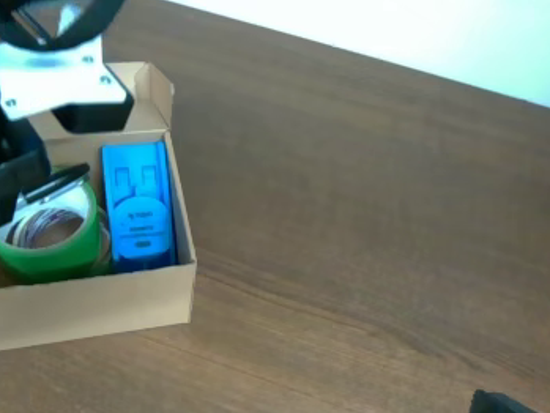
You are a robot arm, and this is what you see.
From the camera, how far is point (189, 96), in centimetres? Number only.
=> 61.7
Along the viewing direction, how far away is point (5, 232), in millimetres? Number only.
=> 414
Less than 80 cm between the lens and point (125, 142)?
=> Yes.
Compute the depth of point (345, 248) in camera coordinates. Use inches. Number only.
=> 20.5
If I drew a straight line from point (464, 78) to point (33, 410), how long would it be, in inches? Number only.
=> 26.0
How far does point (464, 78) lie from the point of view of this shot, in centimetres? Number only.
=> 73.3
